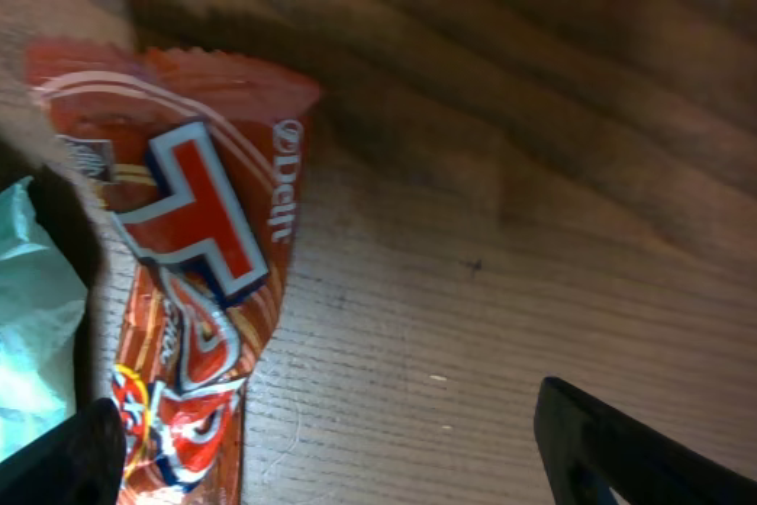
**Question:** Distance of the orange pack at 181,124 from the lens?
**Answer:** Roughly 9 centimetres

**Question:** Relative to the hand, does the orange pack at 181,124 fall on the left or right?
**Answer:** Left

**Question:** In the tool frame, what's the up-or-down component of the offset to the orange pack at 181,124 from the tool axis?
**Answer:** 6 centimetres up

